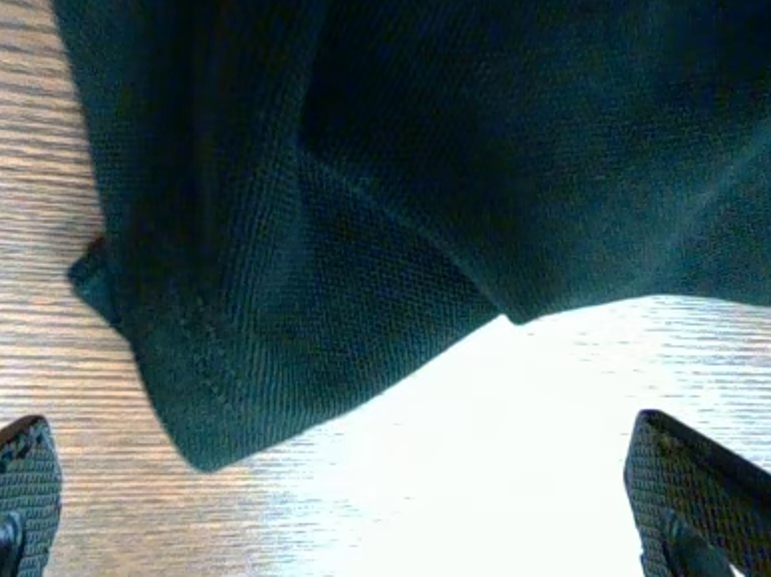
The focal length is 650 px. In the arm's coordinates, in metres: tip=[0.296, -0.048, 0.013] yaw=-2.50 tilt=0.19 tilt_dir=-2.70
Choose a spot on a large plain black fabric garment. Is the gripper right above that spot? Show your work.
Large plain black fabric garment: pixel (526, 88)
Spot straight below the gripper: (322, 363)
Offset right in the image ≈ 0.034 m
Offset up in the image ≈ 0.045 m
Image right, in the arm's axes = (cos(yaw), sin(yaw)) = (cos(-2.50), sin(-2.50)) = (-0.801, -0.598)
Image up, in the arm's axes = (-sin(yaw), cos(yaw)) = (0.598, -0.801)
Move = offset right · image right + offset up · image up = 0.034 · (-0.801, -0.598) + 0.045 · (0.598, -0.801) = (0.000, -0.056) m
Target = tip + move = (0.296, -0.048) + (0.000, -0.056) = (0.296, -0.104) m
Distance to move = √(0.000² + (-0.056)²) = 0.056 m
Lined up (within 0.02 m)? 0.056 ≥ 0.02, so no
